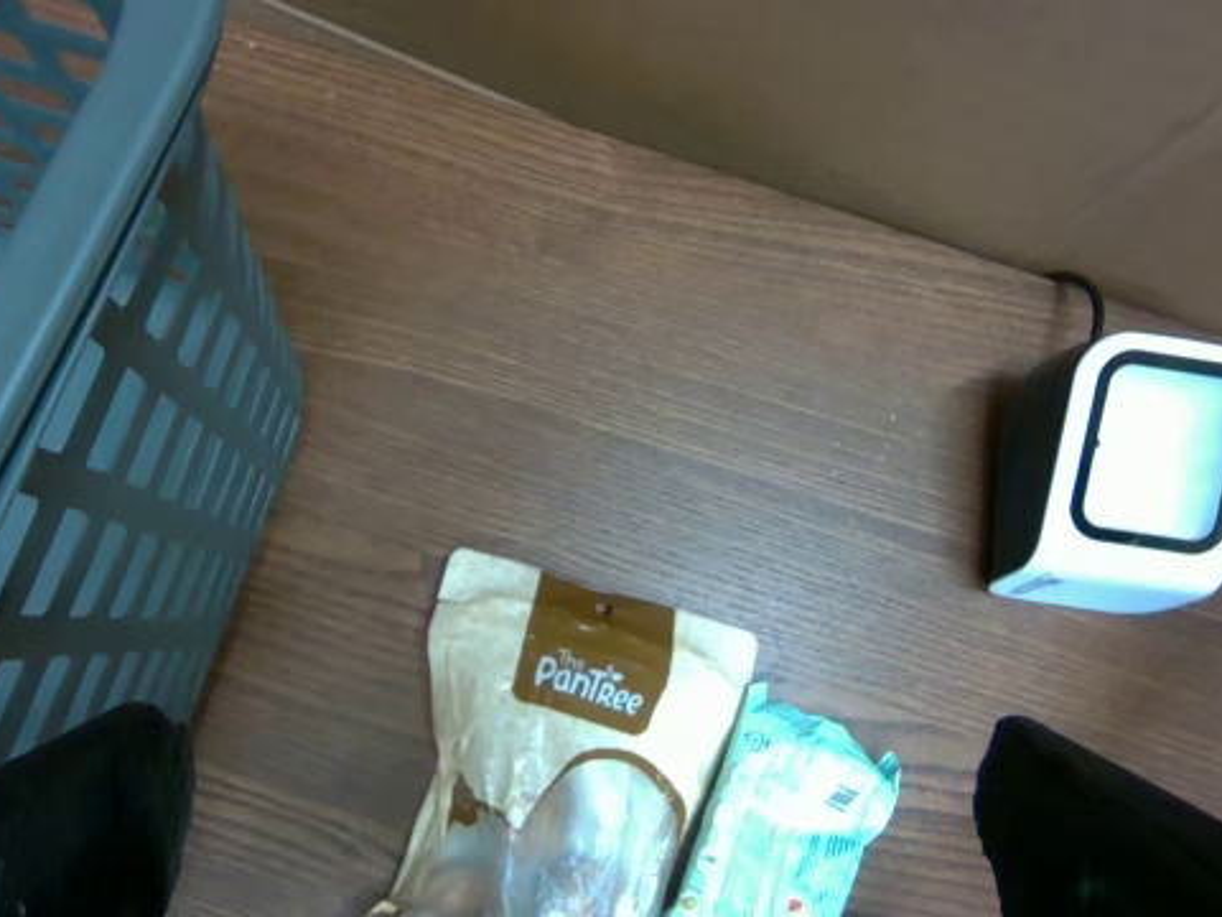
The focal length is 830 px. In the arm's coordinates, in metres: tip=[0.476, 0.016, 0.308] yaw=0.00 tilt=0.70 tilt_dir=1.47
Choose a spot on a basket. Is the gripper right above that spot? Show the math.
Basket: at (34, 383)
Where the gripper would land: (519, 688)
Offset right in the picture ≈ -0.086 m
Offset up in the picture ≈ 0.053 m
Picture right, in the arm's axes = (cos(yaw), sin(yaw)) = (cos(0.00), sin(0.00)) = (1.000, 0.000)
Picture up, in the arm's axes = (-sin(yaw), cos(yaw)) = (0.000, 1.000)
Move = offset right · picture right + offset up · picture up = -0.086 · (1.000, 0.000) + 0.053 · (0.000, 1.000) = (-0.086, 0.053) m
New position = tip + move = (0.476, 0.016) + (-0.086, 0.053) = (0.390, 0.069) m
Length of the move = √((-0.086)² + 0.053²) = 0.101 m
Lined up (within 0.02 m)? 0.101 ≥ 0.02, so no
